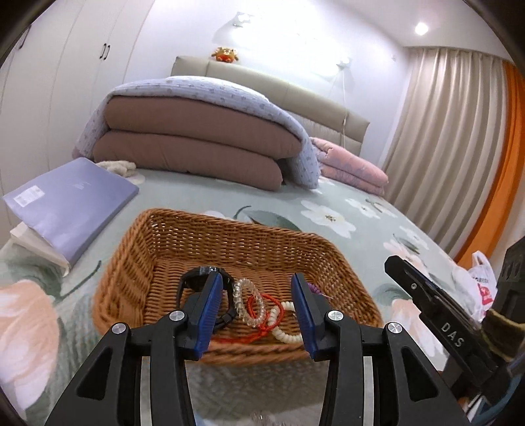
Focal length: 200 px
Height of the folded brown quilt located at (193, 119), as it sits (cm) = 20.2
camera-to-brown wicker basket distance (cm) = 17.8
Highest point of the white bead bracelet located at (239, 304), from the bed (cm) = 5.5
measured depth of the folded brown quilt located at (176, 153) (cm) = 50.6
